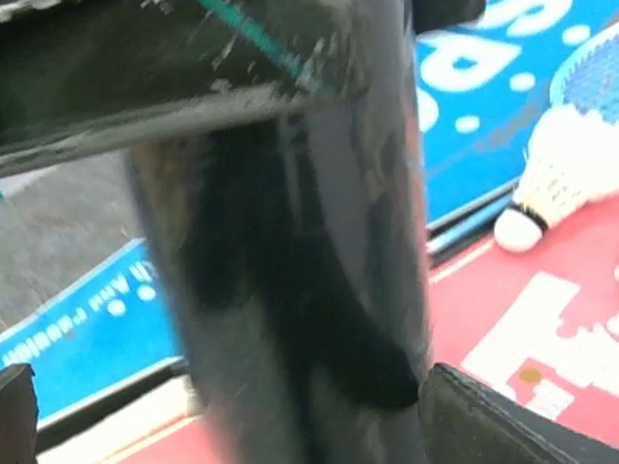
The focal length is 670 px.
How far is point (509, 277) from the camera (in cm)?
39.6
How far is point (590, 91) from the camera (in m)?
0.482
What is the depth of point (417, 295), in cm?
14.0
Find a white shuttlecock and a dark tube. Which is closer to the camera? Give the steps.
White shuttlecock: at (584, 160), depth ≈ 37.8 cm
Dark tube: at (280, 200), depth ≈ 11.7 cm
Depths: 11.7 < 37.8
Answer: dark tube
